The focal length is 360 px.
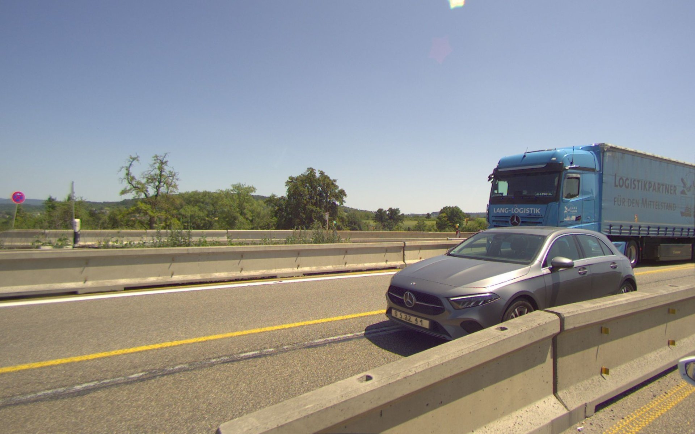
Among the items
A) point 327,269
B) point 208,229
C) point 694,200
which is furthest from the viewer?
point 208,229

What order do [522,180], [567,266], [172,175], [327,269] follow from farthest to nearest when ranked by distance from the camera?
1. [172,175]
2. [522,180]
3. [327,269]
4. [567,266]

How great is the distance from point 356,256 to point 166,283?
5.03m

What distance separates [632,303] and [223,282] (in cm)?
708

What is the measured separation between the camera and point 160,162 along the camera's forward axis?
41.4 metres

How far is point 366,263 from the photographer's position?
1059 centimetres

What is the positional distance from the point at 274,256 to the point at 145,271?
2.84m

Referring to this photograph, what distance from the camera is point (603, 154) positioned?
1179 centimetres

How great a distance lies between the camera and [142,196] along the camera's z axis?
40.8 meters

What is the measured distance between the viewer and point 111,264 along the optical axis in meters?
7.08

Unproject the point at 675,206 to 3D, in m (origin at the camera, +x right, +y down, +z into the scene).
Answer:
(13.09, -0.51, 14.32)

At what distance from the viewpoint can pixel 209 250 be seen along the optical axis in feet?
26.7

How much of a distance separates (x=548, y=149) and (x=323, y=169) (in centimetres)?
5339

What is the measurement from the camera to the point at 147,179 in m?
40.7

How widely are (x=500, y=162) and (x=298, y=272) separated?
25.3ft

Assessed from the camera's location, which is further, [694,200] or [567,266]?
[694,200]

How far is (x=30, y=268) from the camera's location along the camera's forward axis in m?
6.42

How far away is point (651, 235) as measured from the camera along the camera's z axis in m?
14.8

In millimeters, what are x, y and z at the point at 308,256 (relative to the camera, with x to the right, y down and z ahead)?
(-1124, 956, 9582)

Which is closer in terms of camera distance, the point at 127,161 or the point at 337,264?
the point at 337,264

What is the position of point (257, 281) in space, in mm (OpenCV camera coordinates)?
(-2143, 1360, 8199)

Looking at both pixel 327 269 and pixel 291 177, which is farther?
pixel 291 177

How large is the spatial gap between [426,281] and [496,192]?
857 centimetres
